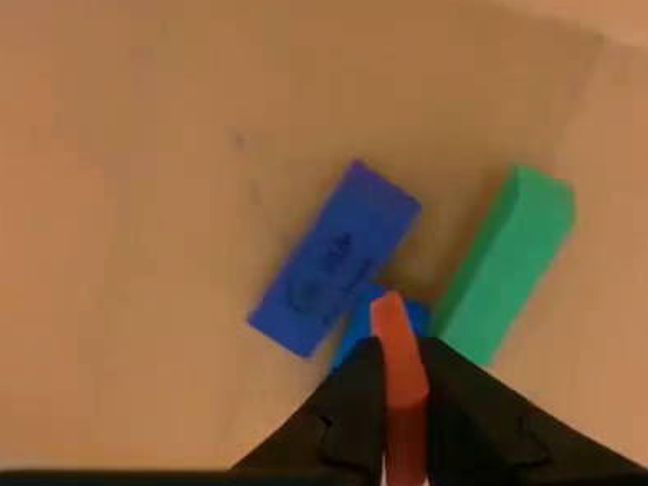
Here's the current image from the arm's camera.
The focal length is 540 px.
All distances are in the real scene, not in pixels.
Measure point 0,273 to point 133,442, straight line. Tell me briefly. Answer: Somewhere around 62 mm.
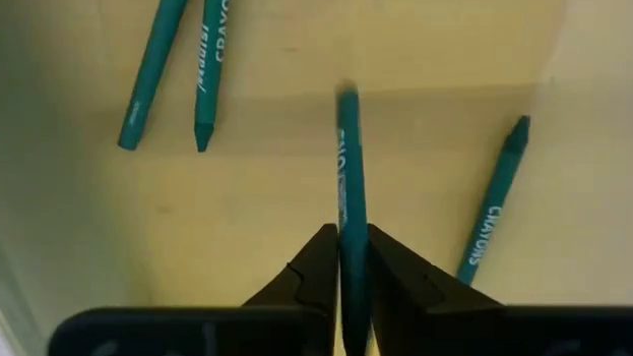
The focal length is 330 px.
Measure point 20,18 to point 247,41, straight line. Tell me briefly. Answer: Somewhere around 92 mm.
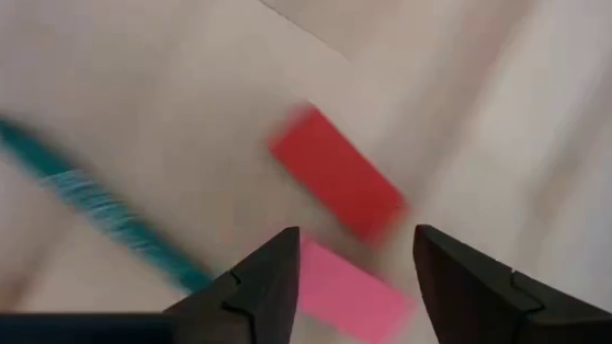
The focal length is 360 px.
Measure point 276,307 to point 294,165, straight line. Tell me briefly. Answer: Somewhere around 51 mm.
